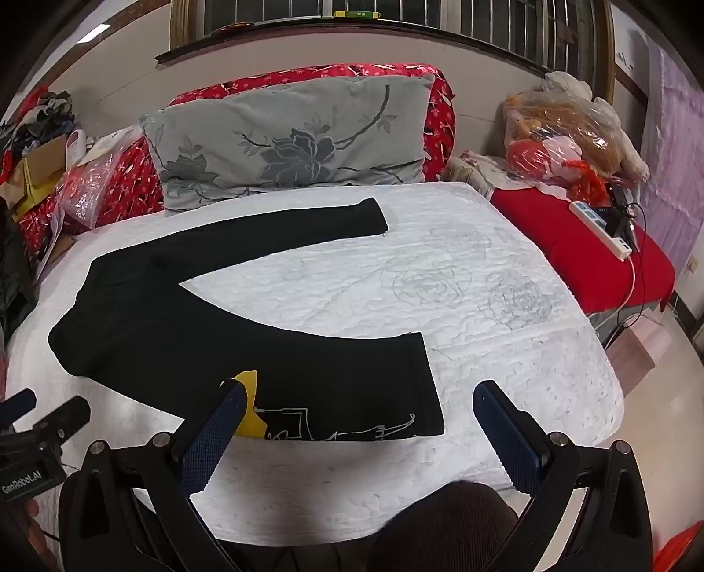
(1) What distance separates the spot at 550,233 from the camera in cm? Round it.
Solution: 50
(2) What distance separates the spot at 529,308 from the camera in cm? Round it.
Solution: 30
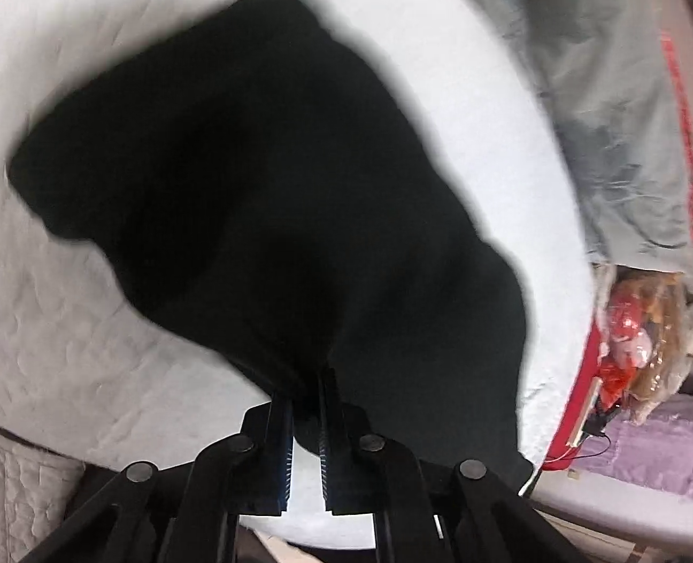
(3) What distance separates the spot at 187,370 from the camera in cm? Round it.
Solution: 10
(4) What distance separates the spot at 584,227 from the camera in cm? Round it.
Solution: 50
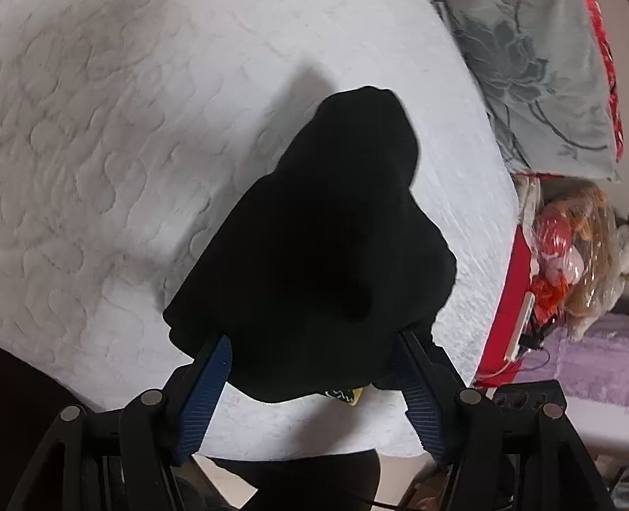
(5) What distance separates the spot at 256,308 from the camera in cm? Round it.
Solution: 12
(6) What distance separates the spot at 307,418 from the camera in cm? Round it.
Solution: 21
